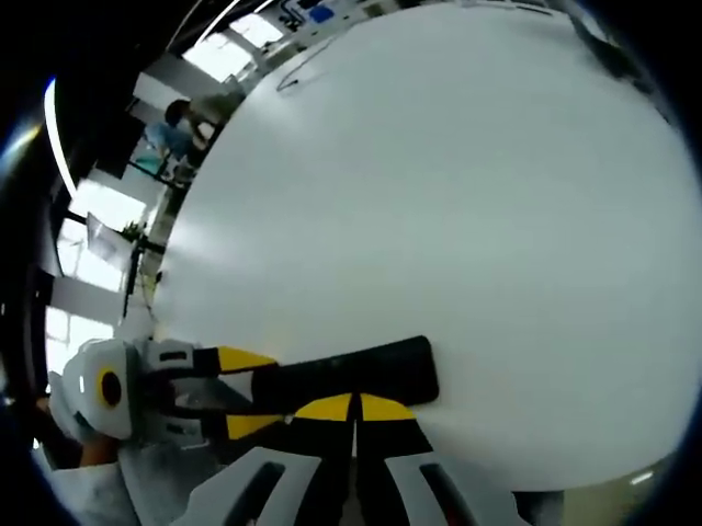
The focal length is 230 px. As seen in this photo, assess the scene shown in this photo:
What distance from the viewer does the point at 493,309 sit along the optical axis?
0.381ft

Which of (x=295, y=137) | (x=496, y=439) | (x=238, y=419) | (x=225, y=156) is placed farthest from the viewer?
(x=225, y=156)

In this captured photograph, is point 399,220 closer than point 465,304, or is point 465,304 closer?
point 465,304

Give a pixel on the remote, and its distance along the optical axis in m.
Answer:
(362, 369), 0.131 m

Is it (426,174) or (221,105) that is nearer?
(426,174)

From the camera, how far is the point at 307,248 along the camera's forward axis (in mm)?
206

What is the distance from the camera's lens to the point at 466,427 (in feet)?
0.34

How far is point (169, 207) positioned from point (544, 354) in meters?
2.59

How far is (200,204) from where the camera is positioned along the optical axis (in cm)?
47.2

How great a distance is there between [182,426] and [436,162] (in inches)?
10.61

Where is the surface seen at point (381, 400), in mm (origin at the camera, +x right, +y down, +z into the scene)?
(13, 52, 92)

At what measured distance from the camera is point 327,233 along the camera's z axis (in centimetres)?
19.7

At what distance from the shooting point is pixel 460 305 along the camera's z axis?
0.13 m

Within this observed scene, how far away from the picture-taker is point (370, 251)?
0.558 ft

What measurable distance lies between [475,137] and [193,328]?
17.14 inches

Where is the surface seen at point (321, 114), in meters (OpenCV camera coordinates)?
(-0.045, -0.248, 0.275)

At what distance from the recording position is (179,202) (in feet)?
5.65

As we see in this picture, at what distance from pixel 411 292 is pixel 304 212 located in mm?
139
